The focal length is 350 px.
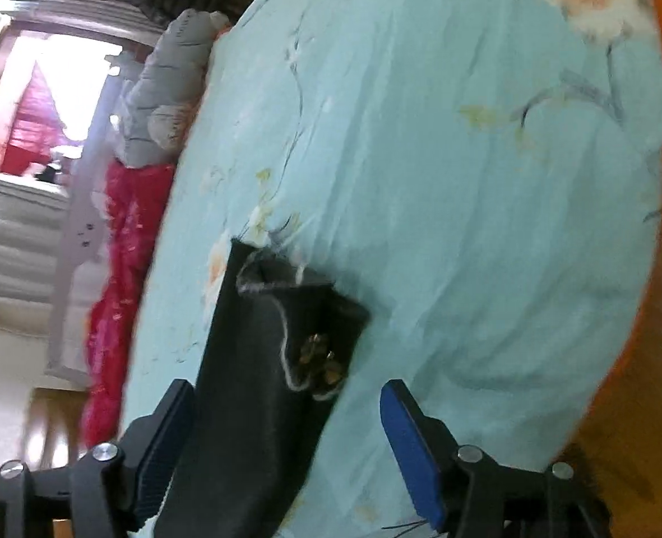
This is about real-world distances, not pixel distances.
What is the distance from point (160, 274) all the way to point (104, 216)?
1.193 m

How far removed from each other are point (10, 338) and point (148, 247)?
2.312 meters

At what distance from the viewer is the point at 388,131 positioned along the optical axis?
0.155m

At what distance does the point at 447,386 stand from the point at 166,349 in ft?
1.831

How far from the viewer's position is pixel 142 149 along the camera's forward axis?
988 millimetres

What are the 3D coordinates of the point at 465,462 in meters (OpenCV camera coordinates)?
(0.034, 0.046, 0.070)

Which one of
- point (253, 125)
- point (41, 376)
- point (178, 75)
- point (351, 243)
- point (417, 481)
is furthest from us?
point (41, 376)

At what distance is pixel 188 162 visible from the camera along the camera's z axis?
78.6 cm

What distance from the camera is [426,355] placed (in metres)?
0.129

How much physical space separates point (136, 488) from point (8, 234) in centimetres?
299.2

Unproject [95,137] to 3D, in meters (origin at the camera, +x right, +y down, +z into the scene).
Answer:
(-1.219, -0.742, 1.429)

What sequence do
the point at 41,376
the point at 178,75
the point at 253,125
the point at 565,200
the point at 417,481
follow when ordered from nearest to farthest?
1. the point at 417,481
2. the point at 565,200
3. the point at 253,125
4. the point at 178,75
5. the point at 41,376

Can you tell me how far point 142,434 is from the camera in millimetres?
74

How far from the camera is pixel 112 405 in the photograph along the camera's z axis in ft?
3.671

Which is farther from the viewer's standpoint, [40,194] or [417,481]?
[40,194]

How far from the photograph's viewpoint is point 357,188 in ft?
0.547

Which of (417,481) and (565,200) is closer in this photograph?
(417,481)

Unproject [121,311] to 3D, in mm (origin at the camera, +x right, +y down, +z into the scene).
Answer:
(-725, 138, 1038)

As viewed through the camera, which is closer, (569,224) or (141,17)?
(569,224)

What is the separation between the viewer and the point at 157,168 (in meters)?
0.974

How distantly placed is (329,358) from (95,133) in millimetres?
1930

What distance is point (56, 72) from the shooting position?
217.5 centimetres

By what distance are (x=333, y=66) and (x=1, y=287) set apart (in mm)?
3154
